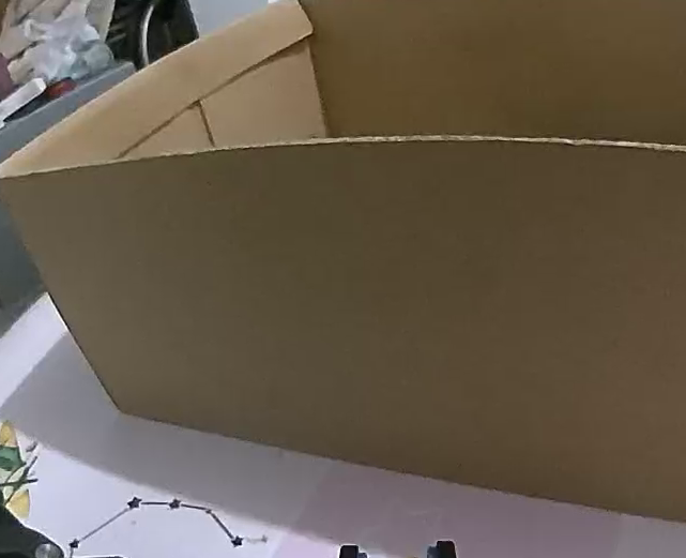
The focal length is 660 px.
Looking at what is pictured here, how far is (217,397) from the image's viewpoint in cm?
21.1

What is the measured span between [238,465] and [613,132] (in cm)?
23.8

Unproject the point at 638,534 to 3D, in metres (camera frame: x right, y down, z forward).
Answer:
(0.079, 0.067, 0.154)

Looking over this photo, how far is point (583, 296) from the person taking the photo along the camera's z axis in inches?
4.84

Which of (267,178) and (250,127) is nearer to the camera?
(267,178)

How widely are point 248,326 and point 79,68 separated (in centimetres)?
154.5

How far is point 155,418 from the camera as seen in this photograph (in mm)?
242

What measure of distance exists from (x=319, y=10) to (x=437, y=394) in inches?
10.02

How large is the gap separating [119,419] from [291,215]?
15.0 cm

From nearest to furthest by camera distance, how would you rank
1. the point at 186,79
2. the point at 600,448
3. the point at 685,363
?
the point at 685,363, the point at 600,448, the point at 186,79

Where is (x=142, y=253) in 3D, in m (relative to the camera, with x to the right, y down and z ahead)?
(-0.056, -0.009, 0.178)

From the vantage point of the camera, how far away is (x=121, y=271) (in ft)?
0.622

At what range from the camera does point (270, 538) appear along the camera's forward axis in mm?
186

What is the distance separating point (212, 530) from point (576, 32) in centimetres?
26.7

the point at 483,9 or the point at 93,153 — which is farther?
the point at 483,9

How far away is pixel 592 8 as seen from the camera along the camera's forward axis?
27.7 cm

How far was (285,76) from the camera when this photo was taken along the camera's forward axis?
34.1 cm

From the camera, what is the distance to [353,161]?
127mm

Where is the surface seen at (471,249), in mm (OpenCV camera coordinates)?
(25, -6, 129)

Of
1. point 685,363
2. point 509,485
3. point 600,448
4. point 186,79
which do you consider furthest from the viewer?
point 186,79

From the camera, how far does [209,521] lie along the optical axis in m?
0.197

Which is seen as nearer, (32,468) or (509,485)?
(509,485)

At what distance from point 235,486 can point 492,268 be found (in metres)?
0.123
